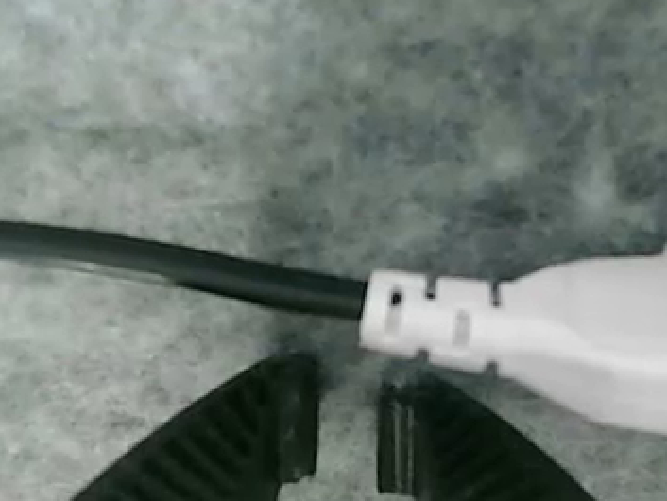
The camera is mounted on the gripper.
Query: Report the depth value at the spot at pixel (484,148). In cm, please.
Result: Its depth is about 9.5 centimetres.
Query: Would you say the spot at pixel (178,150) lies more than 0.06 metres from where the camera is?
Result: Yep.
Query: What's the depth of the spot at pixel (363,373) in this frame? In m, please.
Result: The depth is 0.117 metres.
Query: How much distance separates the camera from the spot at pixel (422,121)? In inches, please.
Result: It's 3.7 inches away.
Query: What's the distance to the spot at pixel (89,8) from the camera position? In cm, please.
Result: 9.1 centimetres or so.
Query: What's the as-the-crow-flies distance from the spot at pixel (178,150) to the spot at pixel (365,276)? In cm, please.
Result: My estimate is 2.8 centimetres.
